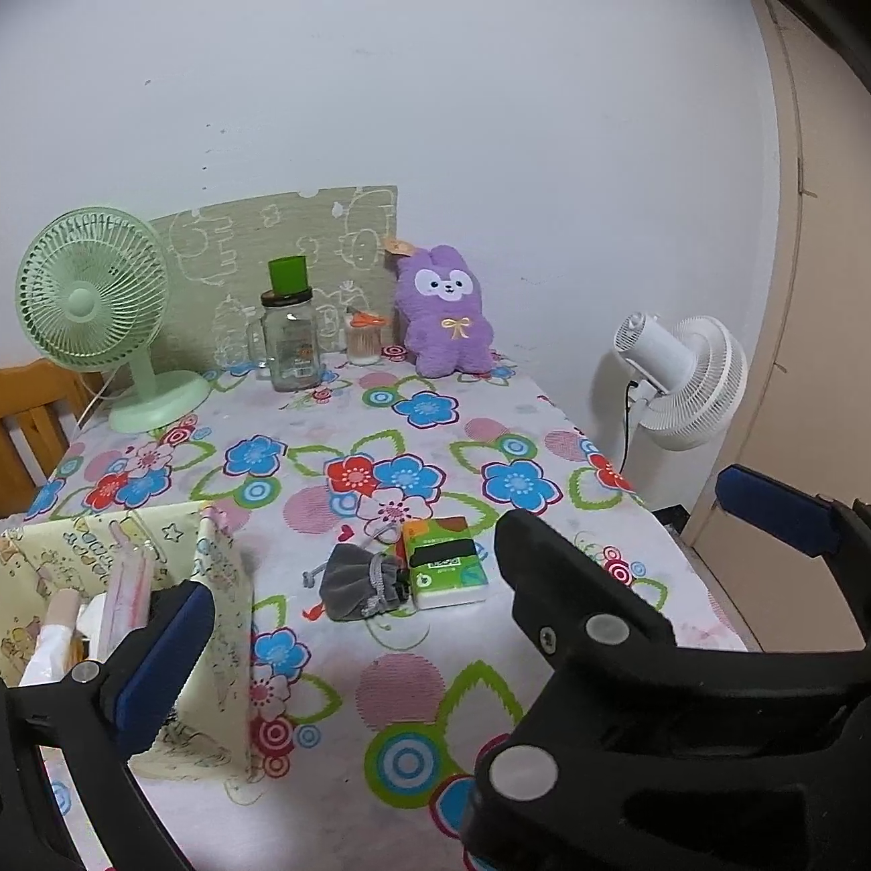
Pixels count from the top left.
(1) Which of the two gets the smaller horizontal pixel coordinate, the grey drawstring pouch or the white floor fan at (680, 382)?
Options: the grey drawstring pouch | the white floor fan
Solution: the grey drawstring pouch
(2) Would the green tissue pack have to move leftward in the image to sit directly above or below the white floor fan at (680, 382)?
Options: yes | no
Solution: no
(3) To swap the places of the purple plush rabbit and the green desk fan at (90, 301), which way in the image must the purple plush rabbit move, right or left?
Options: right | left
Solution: left
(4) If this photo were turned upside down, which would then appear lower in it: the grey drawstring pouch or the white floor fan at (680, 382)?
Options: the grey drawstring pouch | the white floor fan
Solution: the white floor fan
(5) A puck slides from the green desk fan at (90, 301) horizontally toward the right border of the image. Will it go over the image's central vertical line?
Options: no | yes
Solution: yes
